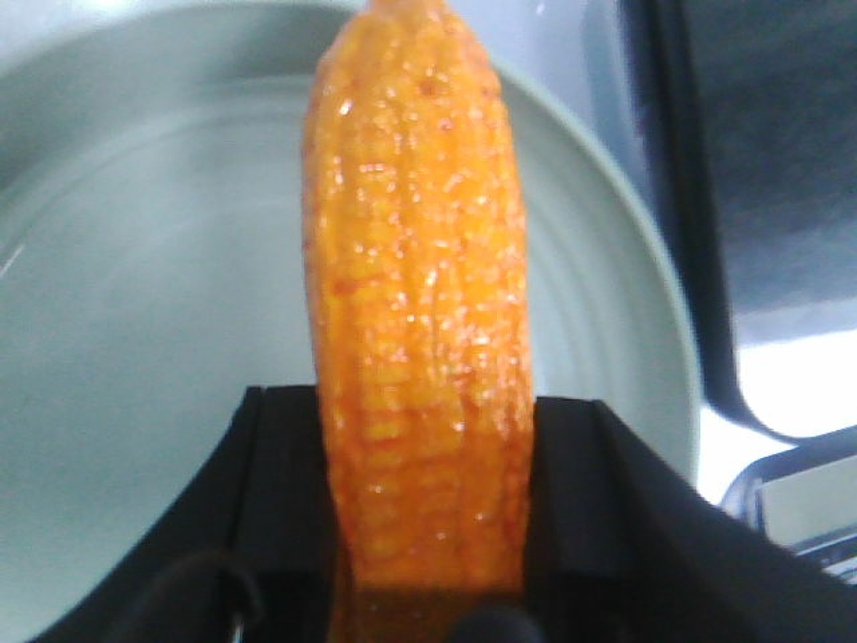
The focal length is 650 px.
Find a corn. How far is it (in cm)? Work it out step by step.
Pixel: (418, 295)
Opposite edges: (311, 325), (528, 316)
Span in the image = sqrt((528 - 311)**2 + (325 - 316)**2) = 217 px
Actual span ~ 3.2 cm
Depth = focal length * actual span / span in the image = 650 * 3.2 / 217 = 9.6 cm
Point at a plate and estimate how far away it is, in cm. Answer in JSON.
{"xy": [147, 269], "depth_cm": 16.1}
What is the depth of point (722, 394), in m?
0.164
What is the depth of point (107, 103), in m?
0.153
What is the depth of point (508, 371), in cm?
9.5
